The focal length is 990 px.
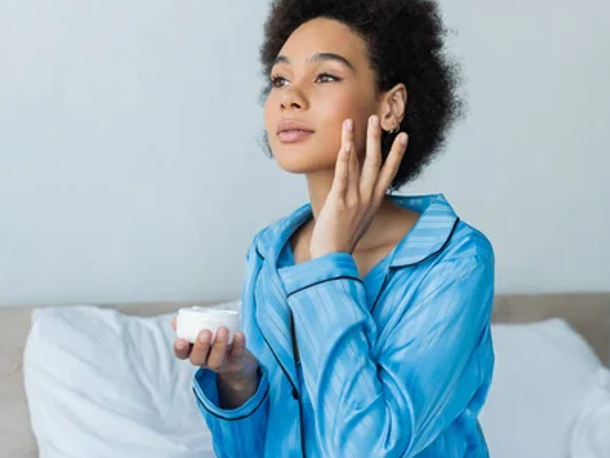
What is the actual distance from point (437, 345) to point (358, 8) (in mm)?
428

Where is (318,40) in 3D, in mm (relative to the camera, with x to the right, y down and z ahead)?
(16, -220, 1156)

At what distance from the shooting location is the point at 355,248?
1.20m

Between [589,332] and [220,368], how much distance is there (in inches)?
60.3

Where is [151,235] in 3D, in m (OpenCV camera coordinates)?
(-0.30, 0.01, 1.94)

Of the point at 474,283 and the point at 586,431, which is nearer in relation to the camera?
the point at 474,283

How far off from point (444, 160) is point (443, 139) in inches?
39.1

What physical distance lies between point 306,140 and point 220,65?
933mm

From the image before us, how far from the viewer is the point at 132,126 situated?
1.93m

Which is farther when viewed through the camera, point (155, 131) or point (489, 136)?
point (489, 136)

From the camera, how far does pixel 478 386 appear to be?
3.60ft

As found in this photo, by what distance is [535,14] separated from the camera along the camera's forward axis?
239 centimetres

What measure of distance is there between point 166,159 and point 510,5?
95 centimetres

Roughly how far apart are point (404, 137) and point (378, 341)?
0.73 feet

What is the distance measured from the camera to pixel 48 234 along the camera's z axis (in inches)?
73.0

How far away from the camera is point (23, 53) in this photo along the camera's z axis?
6.01 feet

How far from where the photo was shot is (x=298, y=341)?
1.05 metres

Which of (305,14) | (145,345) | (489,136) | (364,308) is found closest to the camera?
(364,308)

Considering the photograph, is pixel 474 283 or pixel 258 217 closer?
pixel 474 283

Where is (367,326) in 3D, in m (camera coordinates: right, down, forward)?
(0.07, 0.10, 1.02)

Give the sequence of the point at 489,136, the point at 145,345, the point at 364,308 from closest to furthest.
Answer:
1. the point at 364,308
2. the point at 145,345
3. the point at 489,136

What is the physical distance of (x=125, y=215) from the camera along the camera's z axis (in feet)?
6.30

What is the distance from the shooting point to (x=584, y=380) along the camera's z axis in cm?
205
